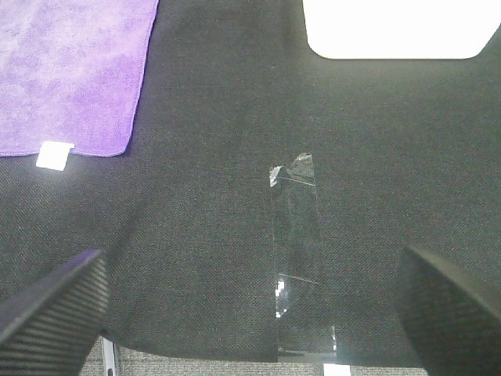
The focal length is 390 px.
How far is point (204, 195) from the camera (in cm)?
36.1
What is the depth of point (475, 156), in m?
0.385
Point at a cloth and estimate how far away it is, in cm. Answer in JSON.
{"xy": [401, 135], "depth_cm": 39.8}
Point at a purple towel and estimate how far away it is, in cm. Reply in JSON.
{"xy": [73, 54], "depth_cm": 46.1}
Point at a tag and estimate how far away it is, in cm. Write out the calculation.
Position in the image: (52, 157)
Edges: (39, 152), (67, 157)
Apparent size = sqrt((67 - 39)^2 + (157 - 152)^2) = 28 px
True size: about 2.8 cm
Distance = focal length * true size / apparent size = 390 * 2.8 / 28 = 39.0 cm
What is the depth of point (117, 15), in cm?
49.6
